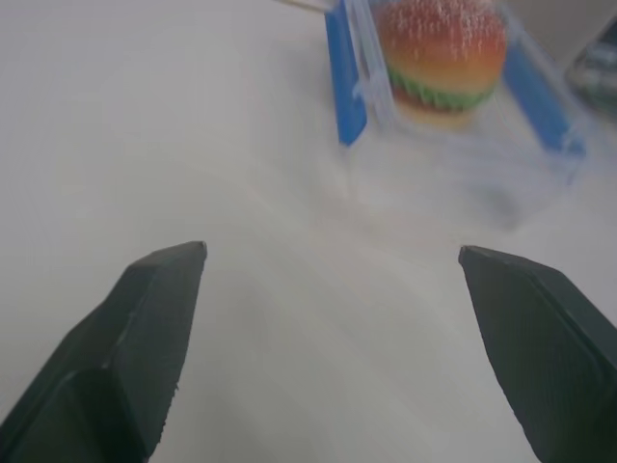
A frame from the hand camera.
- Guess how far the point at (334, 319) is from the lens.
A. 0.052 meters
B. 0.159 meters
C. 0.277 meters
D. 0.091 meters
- B
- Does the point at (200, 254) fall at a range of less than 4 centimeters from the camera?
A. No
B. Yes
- A
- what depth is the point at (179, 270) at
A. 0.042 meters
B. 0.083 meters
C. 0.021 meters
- B
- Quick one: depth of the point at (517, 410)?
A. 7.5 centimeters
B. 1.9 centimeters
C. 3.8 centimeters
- A
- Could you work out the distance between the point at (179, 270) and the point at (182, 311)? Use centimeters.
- 0.9 centimeters.
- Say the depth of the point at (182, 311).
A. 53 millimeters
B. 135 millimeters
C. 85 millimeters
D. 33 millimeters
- C
